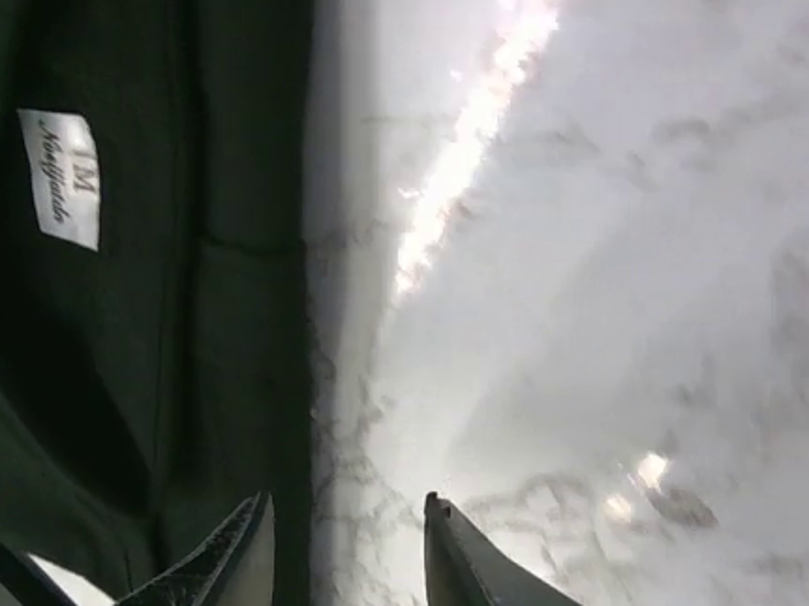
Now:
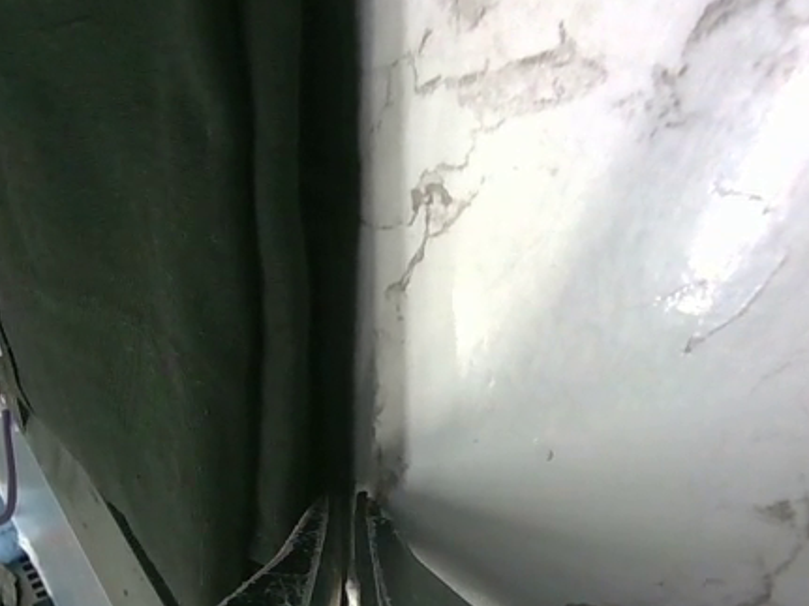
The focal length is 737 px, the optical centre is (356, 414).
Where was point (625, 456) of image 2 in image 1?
[586, 375]
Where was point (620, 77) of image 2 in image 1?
[607, 155]
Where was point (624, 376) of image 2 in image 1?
[590, 326]
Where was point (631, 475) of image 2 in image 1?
[589, 386]
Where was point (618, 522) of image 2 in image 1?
[576, 417]
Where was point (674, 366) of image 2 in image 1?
[625, 319]
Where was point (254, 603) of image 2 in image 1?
on the gripper
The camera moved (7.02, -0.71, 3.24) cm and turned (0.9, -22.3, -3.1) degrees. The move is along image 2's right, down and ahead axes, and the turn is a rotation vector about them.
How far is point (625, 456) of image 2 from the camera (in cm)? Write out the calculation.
In image 1: (586, 375)
Lens distortion: small
Without the rotation = (586, 375) rotated by (-0.9, 22.3, 3.1) degrees = (968, 403)
Shift in x = 968 - 625 = 343 px
Pixels from centre = 968 - 356 = 612 px
Depth = (focal length * move right - pixels from centre * move ahead) / shift = (737 * 7.02 - 612 * 3.24) / 343 = (5173.74 - 1982.88) / 343 = 3190.86 / 343 = 9.3 cm
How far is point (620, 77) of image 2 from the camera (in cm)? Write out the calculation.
In image 1: (607, 155)
Lens distortion: small
Without the rotation = (607, 155) rotated by (-0.9, 22.3, 3.1) degrees = (1015, 129)
Shift in x = 1015 - 620 = 395 px
Pixels from centre = 1015 - 356 = 659 px
Depth = (focal length * move right - pixels from centre * move ahead) / shift = (737 * 7.02 - 659 * 3.24) / 395 = (5173.74 - 2135.16) / 395 = 3038.58 / 395 = 7.7 cm
